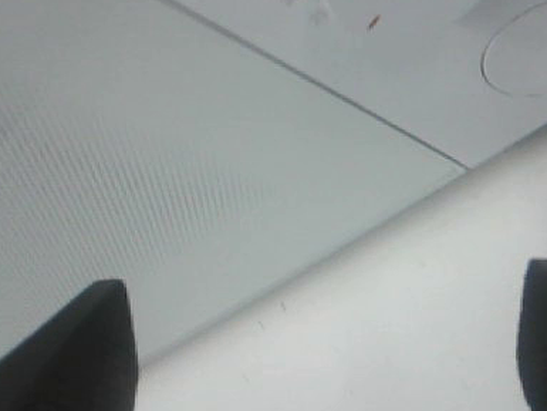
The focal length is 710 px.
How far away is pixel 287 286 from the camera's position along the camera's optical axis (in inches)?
11.48

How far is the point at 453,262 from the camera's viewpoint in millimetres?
237

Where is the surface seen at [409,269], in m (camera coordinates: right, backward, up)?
(0.048, -0.249, -0.022)

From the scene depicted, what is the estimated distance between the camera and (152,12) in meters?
0.16

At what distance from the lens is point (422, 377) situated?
9.06 inches

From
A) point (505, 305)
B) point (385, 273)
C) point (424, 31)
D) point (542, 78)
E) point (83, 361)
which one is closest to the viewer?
point (83, 361)

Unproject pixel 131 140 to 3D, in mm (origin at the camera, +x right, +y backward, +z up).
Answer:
(-39, -199, 18)

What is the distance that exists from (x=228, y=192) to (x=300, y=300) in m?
0.08

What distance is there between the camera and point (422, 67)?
179mm

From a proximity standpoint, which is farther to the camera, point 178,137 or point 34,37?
point 178,137

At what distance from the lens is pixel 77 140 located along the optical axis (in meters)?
0.20

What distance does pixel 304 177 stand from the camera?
0.22m

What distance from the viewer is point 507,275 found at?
0.22 m

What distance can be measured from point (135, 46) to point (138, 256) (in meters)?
0.10

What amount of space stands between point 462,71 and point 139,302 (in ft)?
0.52

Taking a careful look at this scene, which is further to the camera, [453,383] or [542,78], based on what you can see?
[453,383]

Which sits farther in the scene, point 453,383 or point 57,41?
point 453,383

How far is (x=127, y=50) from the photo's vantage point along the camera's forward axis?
169 mm

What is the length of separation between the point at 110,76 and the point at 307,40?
0.05 meters

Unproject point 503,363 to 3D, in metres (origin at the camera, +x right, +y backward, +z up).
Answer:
(0.038, -0.118, -0.026)

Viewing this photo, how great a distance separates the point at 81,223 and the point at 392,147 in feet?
0.34

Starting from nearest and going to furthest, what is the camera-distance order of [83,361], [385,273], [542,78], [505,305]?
1. [83,361]
2. [542,78]
3. [505,305]
4. [385,273]

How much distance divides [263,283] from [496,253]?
94 millimetres
